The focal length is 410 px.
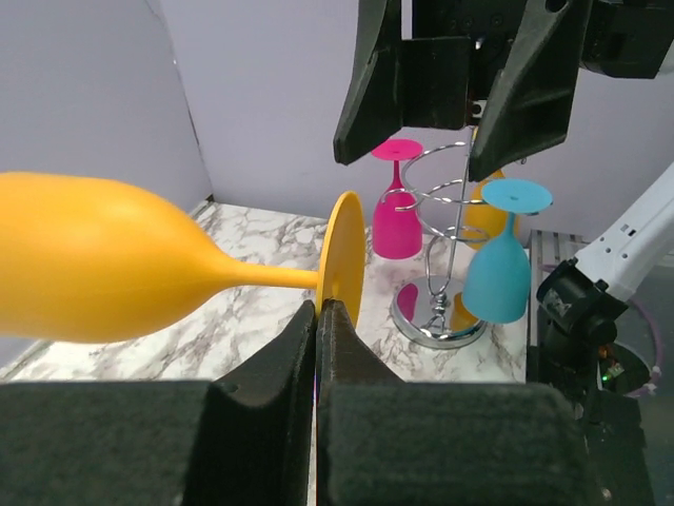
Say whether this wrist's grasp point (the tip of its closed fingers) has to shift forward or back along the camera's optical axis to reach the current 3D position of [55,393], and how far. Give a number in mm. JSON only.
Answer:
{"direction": "back", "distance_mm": 117}

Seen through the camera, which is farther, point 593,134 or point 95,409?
point 593,134

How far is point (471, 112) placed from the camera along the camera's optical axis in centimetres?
23.3

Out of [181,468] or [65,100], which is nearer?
[181,468]

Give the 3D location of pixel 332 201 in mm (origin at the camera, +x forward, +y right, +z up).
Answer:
(933, -19, 128)

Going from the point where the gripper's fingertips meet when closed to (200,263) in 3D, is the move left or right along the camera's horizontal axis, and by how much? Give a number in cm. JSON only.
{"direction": "left", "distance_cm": 5.1}

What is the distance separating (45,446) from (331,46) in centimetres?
80.4

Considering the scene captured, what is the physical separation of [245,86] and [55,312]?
0.775 metres

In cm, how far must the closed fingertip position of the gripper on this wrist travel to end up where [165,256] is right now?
6.9

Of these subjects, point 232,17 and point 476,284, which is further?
point 232,17

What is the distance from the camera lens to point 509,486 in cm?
2.8

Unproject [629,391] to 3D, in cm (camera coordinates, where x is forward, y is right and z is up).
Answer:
(52.3, 37.0, -17.0)

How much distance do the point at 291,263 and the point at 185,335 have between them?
0.231 m

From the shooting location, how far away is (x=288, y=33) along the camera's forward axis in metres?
0.744

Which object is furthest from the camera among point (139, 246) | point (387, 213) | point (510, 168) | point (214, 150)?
point (214, 150)

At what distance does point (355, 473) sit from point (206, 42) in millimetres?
934

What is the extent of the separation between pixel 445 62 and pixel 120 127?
2.358 ft

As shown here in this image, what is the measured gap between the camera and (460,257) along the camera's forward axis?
30.15 inches

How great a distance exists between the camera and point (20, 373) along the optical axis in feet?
1.996

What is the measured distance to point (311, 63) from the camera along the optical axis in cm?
76.4

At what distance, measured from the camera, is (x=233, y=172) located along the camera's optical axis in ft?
3.220

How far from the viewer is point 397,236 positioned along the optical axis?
2.073 feet

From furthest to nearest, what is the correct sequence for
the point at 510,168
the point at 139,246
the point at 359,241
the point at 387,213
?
the point at 510,168, the point at 387,213, the point at 359,241, the point at 139,246

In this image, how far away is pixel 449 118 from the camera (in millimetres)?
238

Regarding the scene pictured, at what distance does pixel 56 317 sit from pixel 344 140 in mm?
144

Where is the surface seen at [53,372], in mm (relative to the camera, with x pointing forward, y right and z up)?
(606, -427, -169)

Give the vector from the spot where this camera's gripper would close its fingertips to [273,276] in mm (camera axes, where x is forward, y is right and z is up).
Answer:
(22, -21, 11)
